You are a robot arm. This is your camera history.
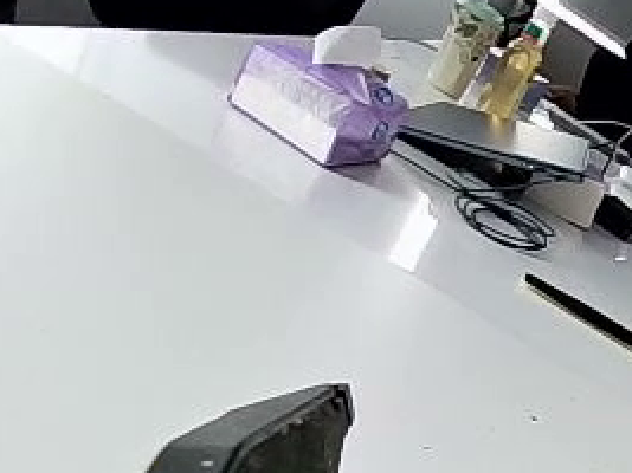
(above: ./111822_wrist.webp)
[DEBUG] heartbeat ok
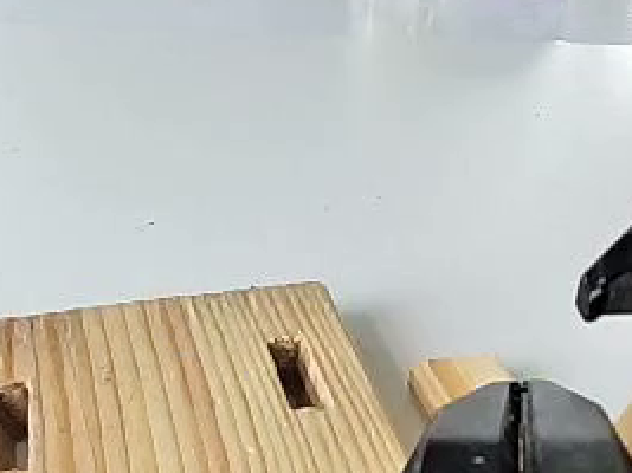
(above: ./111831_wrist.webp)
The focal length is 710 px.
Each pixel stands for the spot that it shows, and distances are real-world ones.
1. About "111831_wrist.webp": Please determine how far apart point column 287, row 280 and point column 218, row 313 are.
about 6.9 centimetres
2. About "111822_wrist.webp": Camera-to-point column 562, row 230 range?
about 81.2 centimetres
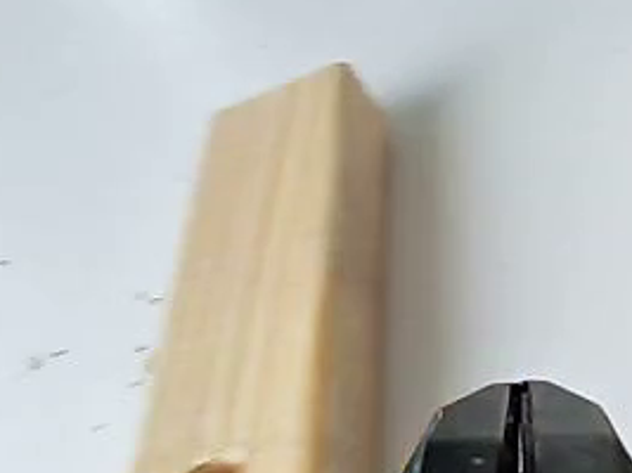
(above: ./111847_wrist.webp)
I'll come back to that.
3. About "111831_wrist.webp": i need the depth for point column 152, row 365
about 24.5 centimetres
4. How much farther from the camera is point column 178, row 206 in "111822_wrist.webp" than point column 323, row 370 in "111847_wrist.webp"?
31.1 centimetres
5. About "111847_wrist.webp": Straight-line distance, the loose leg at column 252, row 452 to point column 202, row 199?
about 6.3 centimetres
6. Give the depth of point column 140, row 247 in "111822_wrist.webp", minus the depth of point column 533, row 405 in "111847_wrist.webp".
29.7 centimetres
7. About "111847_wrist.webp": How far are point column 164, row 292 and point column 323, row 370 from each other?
about 6.3 centimetres
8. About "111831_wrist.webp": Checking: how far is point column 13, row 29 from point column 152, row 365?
about 33.4 centimetres
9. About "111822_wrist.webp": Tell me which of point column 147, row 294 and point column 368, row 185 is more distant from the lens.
point column 368, row 185
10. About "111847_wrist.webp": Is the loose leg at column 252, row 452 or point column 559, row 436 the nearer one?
point column 559, row 436
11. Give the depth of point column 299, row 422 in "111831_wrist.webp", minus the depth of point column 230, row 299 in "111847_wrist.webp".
9.1 centimetres
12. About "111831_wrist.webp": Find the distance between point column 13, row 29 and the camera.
about 51.3 centimetres
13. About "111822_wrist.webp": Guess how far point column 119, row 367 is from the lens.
about 29.1 centimetres
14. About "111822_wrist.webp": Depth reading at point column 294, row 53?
about 62.7 centimetres
